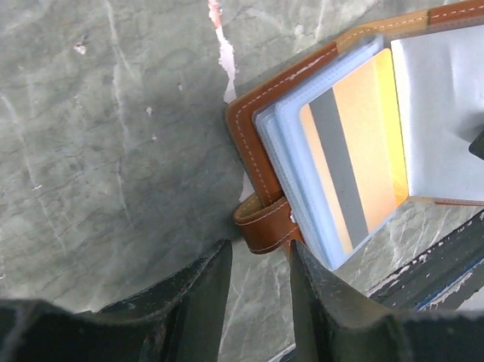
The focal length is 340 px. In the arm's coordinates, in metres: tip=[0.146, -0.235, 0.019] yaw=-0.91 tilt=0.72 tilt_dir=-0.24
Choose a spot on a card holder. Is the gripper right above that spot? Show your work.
Card holder: at (262, 217)
Spot straight below the gripper: (273, 247)
Offset right in the image ≈ -0.004 m
Offset up in the image ≈ 0.016 m
Image right, in the arm's axes = (cos(yaw), sin(yaw)) = (cos(-0.91), sin(-0.91)) = (0.614, -0.790)
Image up, in the arm's axes = (-sin(yaw), cos(yaw)) = (0.790, 0.614)
Move = offset right × image right + offset up × image up = -0.004 × (0.614, -0.790) + 0.016 × (0.790, 0.614) = (0.010, 0.013) m
Target = tip + move = (0.146, -0.235) + (0.010, 0.013) = (0.156, -0.222) m
Length of the move = √(0.010² + 0.013²) = 0.016 m
Lined up (within 0.02 m)? 0.016 < 0.02, so yes
